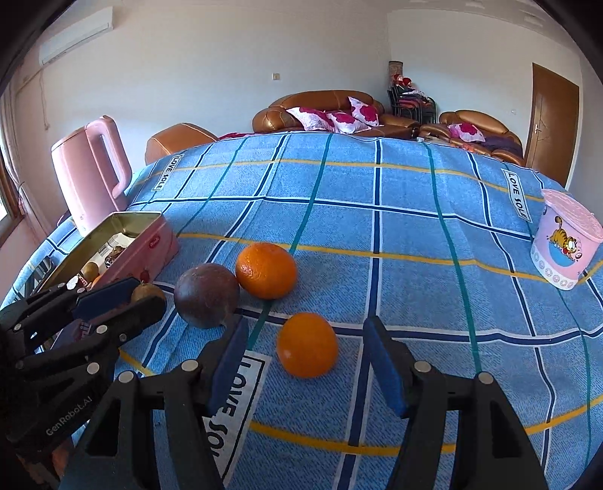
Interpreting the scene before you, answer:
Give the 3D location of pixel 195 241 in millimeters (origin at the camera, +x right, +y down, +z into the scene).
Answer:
(-124, -21, 244)

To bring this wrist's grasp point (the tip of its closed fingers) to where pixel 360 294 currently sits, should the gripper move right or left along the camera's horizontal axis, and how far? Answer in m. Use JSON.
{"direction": "right", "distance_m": 0.041}

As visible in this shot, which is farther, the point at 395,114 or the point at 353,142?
the point at 395,114

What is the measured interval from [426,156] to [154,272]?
14.74 inches

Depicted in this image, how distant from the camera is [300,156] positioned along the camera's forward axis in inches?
12.53

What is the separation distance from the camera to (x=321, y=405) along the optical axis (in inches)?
4.48

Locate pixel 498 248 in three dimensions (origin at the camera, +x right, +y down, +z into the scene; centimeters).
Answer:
(21.6, -1.2, 19.0)

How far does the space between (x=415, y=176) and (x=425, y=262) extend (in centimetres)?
14.6

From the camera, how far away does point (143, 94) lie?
131.9 cm

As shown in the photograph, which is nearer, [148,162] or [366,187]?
[366,187]

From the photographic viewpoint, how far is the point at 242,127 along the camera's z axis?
2.172 m

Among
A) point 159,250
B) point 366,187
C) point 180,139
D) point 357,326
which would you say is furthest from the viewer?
point 180,139

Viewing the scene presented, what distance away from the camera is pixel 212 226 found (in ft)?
0.856

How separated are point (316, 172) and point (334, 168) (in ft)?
0.090

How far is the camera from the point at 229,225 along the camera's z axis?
258mm

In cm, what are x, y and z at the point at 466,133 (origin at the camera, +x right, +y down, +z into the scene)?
(208.1, -161.8, 208.9)

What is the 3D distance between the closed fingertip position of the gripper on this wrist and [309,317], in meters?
0.004

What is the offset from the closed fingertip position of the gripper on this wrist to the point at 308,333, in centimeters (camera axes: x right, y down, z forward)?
(0.1, 0.3, -0.8)

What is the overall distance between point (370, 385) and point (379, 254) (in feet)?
0.383

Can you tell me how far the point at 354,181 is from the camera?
0.934 ft

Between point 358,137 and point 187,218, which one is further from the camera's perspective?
point 358,137

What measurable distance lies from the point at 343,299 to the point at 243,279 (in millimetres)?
75

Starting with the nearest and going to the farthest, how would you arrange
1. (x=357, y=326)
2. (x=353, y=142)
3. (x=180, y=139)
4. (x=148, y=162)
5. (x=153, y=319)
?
(x=153, y=319) → (x=357, y=326) → (x=353, y=142) → (x=180, y=139) → (x=148, y=162)

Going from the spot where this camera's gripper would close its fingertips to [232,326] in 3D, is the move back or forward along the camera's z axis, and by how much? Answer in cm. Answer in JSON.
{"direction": "back", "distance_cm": 2.7}

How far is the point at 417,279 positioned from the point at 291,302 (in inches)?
4.10

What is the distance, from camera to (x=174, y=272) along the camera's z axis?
0.208 metres

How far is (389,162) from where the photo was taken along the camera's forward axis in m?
0.283
